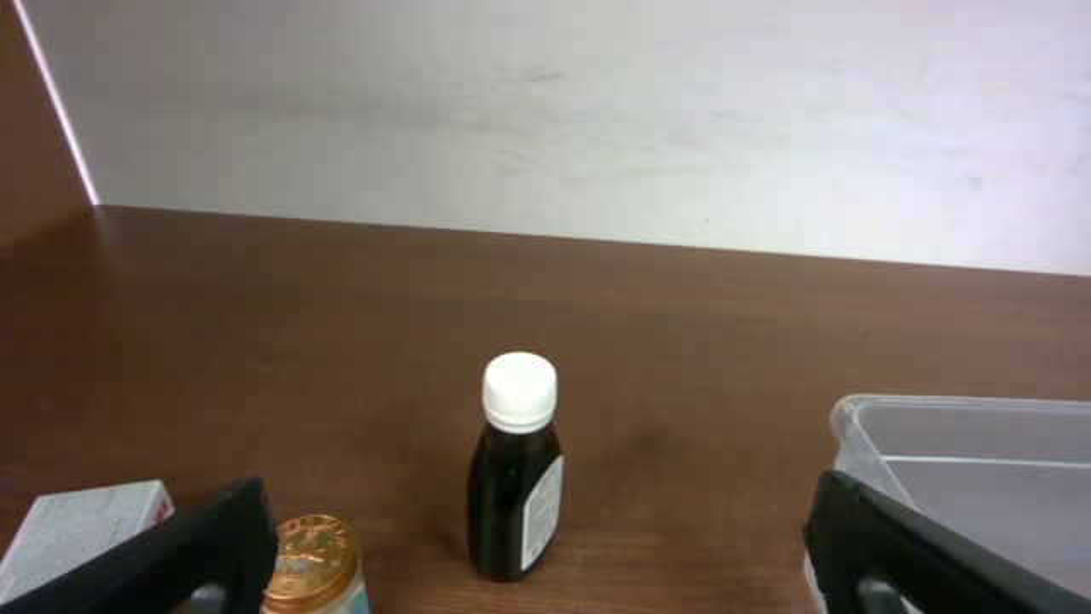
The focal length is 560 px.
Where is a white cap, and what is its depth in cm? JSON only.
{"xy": [520, 393], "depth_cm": 21.6}
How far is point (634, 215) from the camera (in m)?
0.605
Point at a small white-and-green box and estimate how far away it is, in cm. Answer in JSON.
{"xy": [77, 529], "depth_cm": 24.0}
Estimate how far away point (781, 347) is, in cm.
45.6
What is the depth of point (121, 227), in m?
0.586
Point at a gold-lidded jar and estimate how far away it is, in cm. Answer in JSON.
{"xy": [316, 568], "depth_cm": 20.9}
